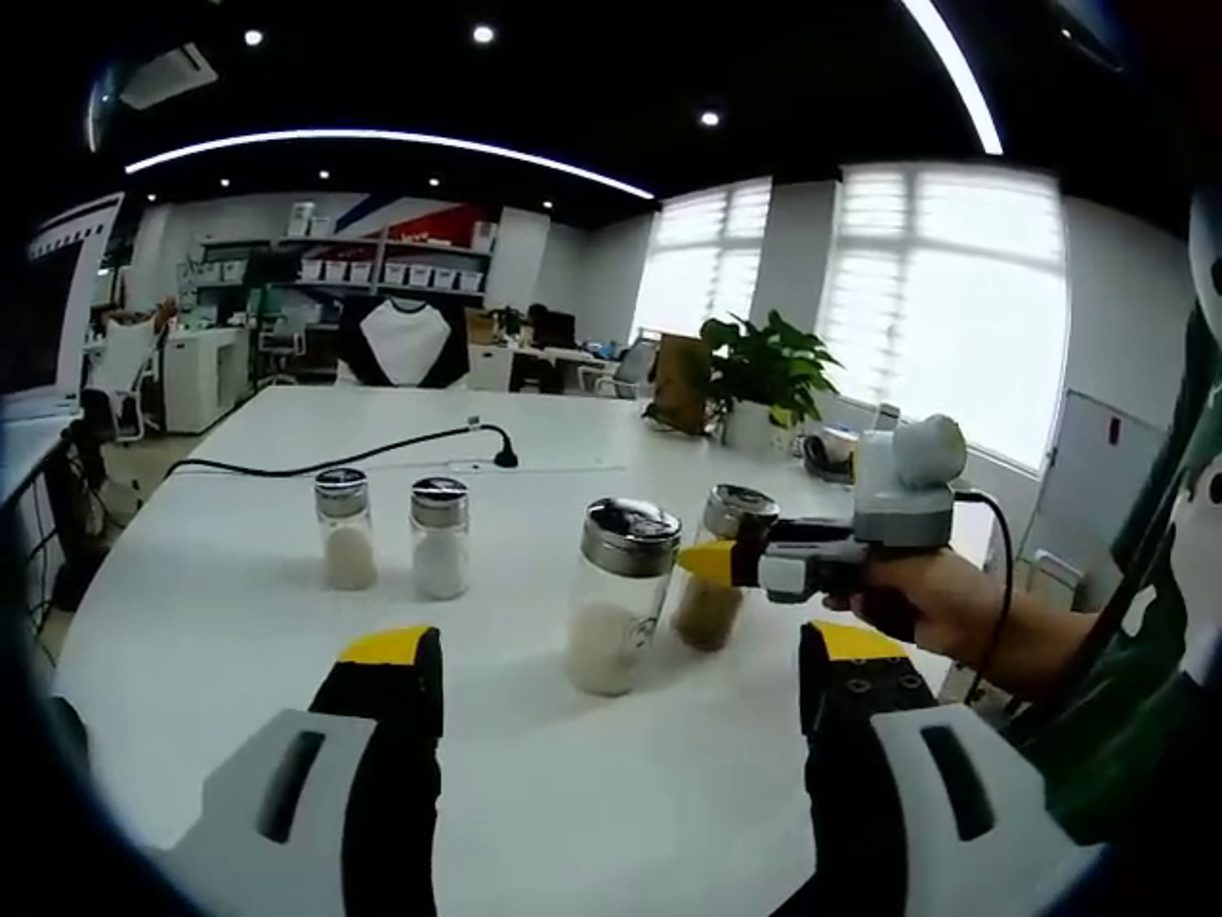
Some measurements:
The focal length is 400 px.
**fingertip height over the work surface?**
I'd estimate 129mm.

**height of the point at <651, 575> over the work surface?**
It's 100mm up.

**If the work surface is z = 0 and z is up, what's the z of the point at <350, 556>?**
It's 32mm up.

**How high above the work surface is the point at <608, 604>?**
It's 77mm up.

